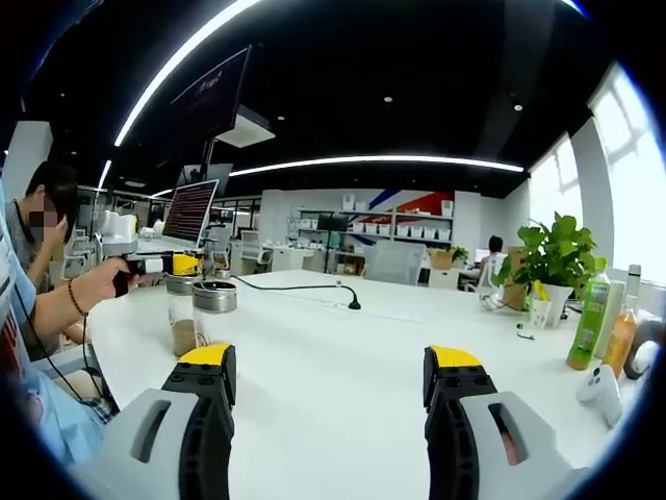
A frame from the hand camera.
Input: camera to the spot at pixel (289, 333) distance pls
Output: In camera coordinates, the spot at pixel (289, 333) has a depth of 0.408 m.
Input: camera to the spot at pixel (483, 395) distance pls
Output: In camera coordinates, the spot at pixel (483, 395) has a depth of 0.052 m.
Input: camera to the spot at pixel (386, 285) distance pls
Output: In camera coordinates, the spot at pixel (386, 285) has a depth of 1.075 m.
Input: camera to the spot at pixel (409, 321) distance pls
Output: In camera coordinates, the spot at pixel (409, 321) has a depth of 0.533 m.
Input: camera to the spot at pixel (404, 150) distance pls
Output: In camera coordinates, the spot at pixel (404, 150) has a depth of 3.583 m.
Input: camera to the spot at pixel (441, 363) distance pls
Output: In camera coordinates, the spot at pixel (441, 363) has a depth of 0.082 m.
Input: depth from camera for the spot at pixel (180, 221)
Output: The spot at pixel (180, 221) is at a depth of 0.697 m.
